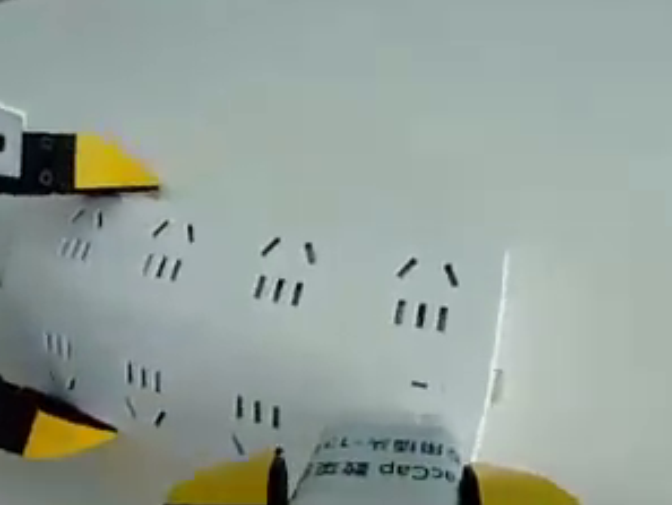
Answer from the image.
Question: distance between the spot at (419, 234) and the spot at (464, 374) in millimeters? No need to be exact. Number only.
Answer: 57

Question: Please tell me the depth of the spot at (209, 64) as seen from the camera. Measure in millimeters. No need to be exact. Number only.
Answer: 203

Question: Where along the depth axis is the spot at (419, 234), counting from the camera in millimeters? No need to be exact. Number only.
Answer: 169

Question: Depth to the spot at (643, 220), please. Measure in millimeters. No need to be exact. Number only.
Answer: 153

